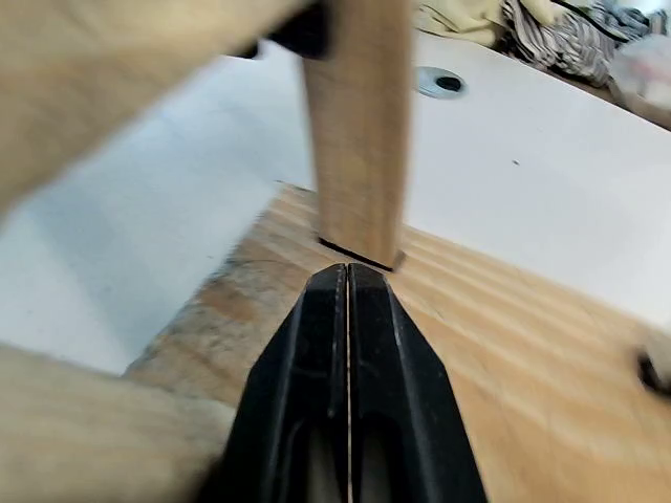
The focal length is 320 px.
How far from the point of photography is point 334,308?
0.232ft

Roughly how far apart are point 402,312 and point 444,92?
0.34 m

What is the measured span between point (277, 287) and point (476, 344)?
0.318ft

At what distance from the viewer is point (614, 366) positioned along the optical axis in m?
0.14

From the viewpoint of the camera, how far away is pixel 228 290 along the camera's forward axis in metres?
0.16

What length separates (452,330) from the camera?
0.15m

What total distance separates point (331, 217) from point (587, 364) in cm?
13.3

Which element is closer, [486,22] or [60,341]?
[60,341]

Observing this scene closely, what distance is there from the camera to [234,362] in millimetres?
134

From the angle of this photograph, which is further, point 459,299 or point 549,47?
point 549,47

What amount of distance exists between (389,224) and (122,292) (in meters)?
0.14

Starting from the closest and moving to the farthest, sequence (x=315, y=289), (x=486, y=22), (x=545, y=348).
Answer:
(x=315, y=289), (x=545, y=348), (x=486, y=22)

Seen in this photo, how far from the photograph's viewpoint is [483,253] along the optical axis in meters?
0.18

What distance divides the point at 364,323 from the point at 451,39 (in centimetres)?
47.7

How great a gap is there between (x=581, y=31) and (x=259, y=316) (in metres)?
0.55

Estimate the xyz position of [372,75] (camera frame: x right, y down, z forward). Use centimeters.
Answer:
(1.0, -6.1, 10.5)

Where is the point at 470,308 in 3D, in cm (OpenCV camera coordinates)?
(6.2, 2.3, 15.6)

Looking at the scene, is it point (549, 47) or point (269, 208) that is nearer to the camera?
point (269, 208)

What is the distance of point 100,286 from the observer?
0.541 ft

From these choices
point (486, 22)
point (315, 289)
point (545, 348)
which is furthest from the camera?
point (486, 22)

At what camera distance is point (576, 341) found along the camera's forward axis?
147mm

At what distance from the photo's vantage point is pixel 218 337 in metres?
0.14

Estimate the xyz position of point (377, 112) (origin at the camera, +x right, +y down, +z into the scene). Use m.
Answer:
(0.012, -0.053, 0.114)
